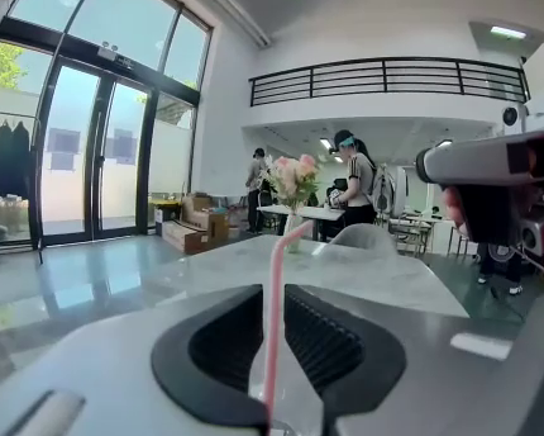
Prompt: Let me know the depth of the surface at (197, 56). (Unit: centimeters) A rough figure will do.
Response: That's 297 cm.

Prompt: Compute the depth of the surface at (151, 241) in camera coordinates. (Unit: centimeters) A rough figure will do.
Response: About 266 cm from the camera.

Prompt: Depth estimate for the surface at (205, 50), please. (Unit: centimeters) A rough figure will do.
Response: 301 cm, roughly.

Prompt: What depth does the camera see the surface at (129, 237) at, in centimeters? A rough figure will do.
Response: About 265 cm from the camera.

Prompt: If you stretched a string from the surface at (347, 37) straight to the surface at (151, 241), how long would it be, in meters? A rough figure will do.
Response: They're about 5.40 m apart.

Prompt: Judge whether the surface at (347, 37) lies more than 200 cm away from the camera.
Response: Yep.

